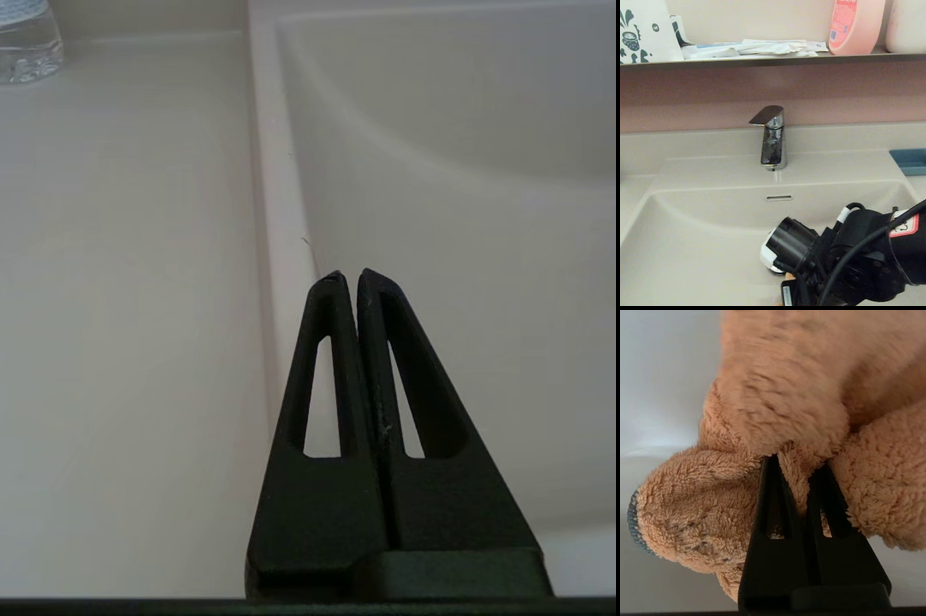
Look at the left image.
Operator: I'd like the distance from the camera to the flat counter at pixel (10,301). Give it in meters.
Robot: Somewhere near 0.264 m.
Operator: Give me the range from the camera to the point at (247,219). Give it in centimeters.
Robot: Somewhere near 29.8 cm.
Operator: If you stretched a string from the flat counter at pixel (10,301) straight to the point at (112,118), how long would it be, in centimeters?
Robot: I get 16.3 cm.
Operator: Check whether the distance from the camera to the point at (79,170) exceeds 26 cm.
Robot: yes
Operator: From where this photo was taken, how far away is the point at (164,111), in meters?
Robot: Close to 0.375 m.
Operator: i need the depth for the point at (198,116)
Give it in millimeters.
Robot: Looks like 369 mm.
